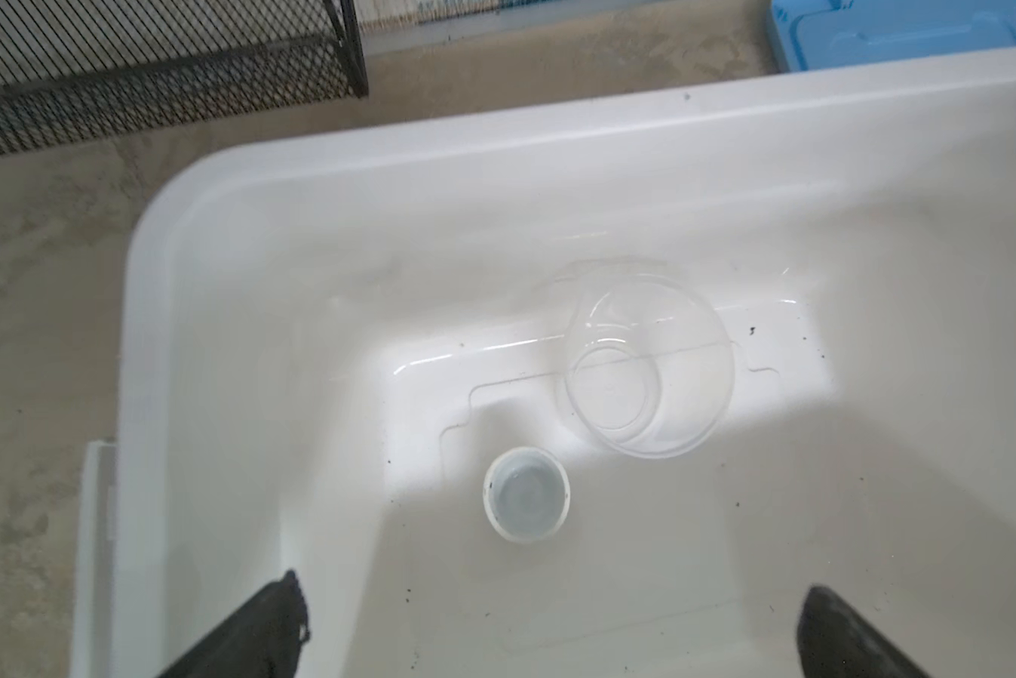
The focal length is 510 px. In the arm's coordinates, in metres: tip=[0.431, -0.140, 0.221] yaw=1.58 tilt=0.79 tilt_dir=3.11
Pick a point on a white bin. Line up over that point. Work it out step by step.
White bin: at (1004, 446)
Going straight down, the gripper lands at: (531, 543)
Offset right in the image ≈ 0.203 m
Offset up in the image ≈ 0.039 m
Image right, in the arm's axes = (cos(yaw), sin(yaw)) = (cos(1.58), sin(1.58)) = (-0.009, 1.000)
Image up, in the arm's axes = (-sin(yaw), cos(yaw)) = (-1.000, -0.009)
Move = offset right * image right + offset up * image up = 0.203 * (-0.009, 1.000) + 0.039 * (-1.000, -0.009) = (-0.041, 0.203) m
Goal = tip + move = (0.431, -0.140) + (-0.041, 0.203) = (0.390, 0.063) m
Distance to move = sqrt((-0.041)^2 + 0.203^2) = 0.207 m
Lined up to begin with (within 0.02 m)? 0.207 >= 0.02, so no
